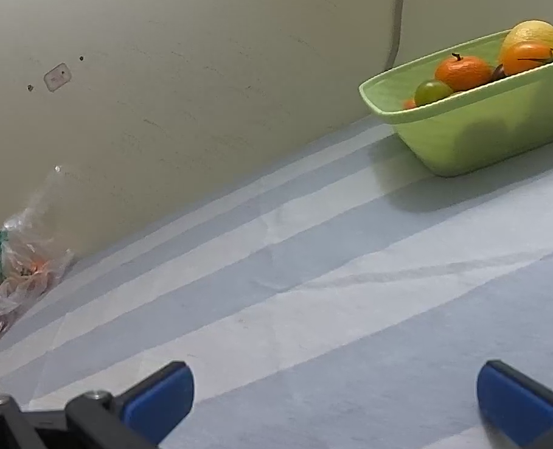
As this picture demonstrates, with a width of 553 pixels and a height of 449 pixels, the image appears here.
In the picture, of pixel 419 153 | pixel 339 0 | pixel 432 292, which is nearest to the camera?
pixel 432 292

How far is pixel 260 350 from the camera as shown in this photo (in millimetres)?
216

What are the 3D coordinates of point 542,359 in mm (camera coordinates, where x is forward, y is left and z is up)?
(134, -92, -46)

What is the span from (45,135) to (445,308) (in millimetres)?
505

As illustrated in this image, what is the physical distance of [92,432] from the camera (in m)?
0.075

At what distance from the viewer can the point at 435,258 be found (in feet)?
0.688

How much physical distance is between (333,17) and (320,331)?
1.293 ft

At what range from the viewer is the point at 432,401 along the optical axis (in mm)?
144

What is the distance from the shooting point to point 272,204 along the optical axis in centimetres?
37.5

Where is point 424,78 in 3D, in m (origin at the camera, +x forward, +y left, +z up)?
(0.379, -0.129, 0.134)

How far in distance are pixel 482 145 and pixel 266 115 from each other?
0.309 m

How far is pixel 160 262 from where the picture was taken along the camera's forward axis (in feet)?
1.269

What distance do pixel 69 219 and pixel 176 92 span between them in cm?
21.2

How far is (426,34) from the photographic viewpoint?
1.591 feet

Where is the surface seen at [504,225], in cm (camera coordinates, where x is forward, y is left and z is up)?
(20.4, -11.1, 0.1)

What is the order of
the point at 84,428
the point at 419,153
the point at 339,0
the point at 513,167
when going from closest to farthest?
the point at 84,428, the point at 513,167, the point at 419,153, the point at 339,0

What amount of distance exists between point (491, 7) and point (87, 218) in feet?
1.861

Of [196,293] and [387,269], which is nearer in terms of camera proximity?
[387,269]

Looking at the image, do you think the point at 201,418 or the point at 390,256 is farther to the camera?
the point at 390,256

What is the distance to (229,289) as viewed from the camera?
11.09 inches

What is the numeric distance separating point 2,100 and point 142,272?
0.316m

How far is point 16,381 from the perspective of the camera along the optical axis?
327 millimetres

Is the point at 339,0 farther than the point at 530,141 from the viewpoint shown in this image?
Yes
